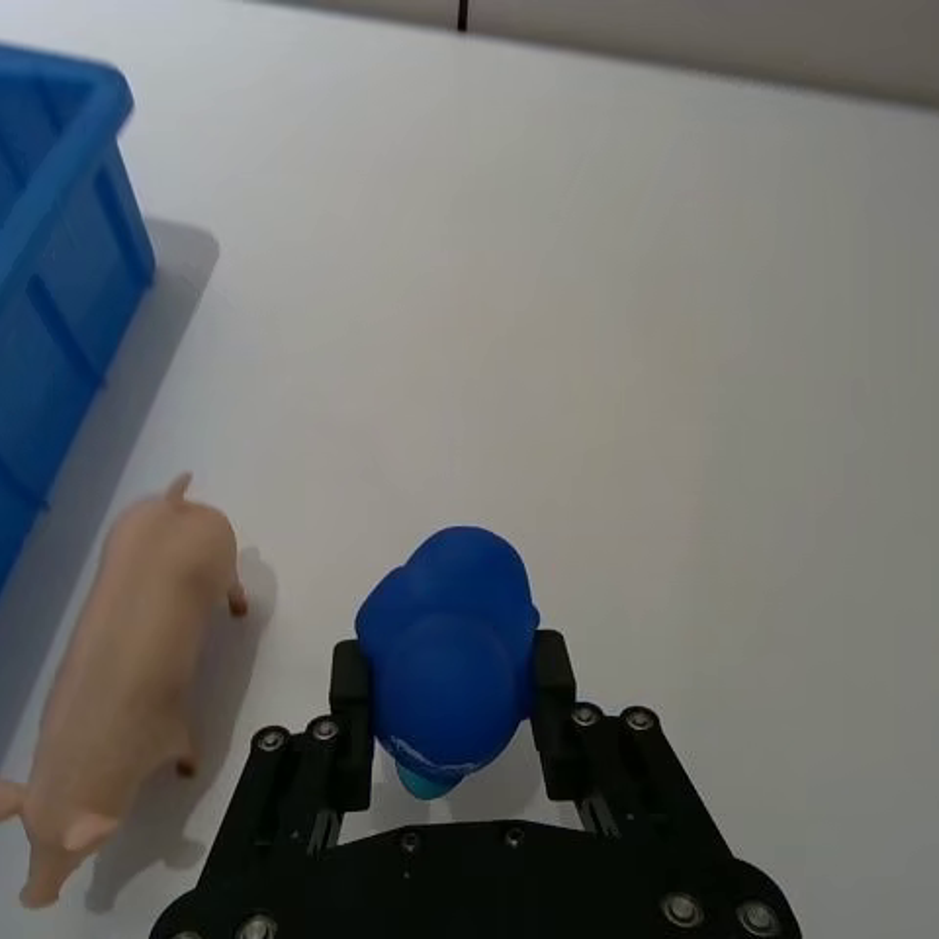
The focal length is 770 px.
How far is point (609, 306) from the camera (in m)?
0.286
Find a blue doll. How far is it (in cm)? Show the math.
Location: (448, 648)
Edge pixels: (372, 676), (533, 644)
Size in pixels = √((533 - 372)² + (676 - 644)²) = 164 px
Actual size ≈ 3.4 cm
Distance from the camera = focal length × actual size / size in pixels = 770 × 3.4 / 164 = 16.0 cm
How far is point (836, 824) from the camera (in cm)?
19.7
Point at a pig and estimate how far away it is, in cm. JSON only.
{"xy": [128, 668], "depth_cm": 16.7}
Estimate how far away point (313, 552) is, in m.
0.231
